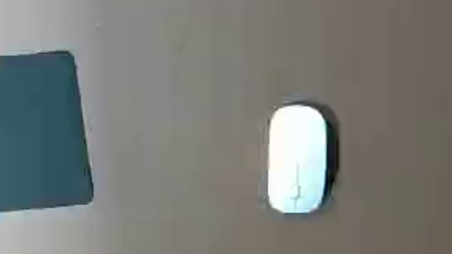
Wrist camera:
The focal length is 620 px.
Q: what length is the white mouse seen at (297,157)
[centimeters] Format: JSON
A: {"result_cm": 10.9}
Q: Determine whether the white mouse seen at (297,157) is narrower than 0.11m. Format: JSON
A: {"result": true}
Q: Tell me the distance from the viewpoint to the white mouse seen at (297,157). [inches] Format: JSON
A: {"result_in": 24.1}
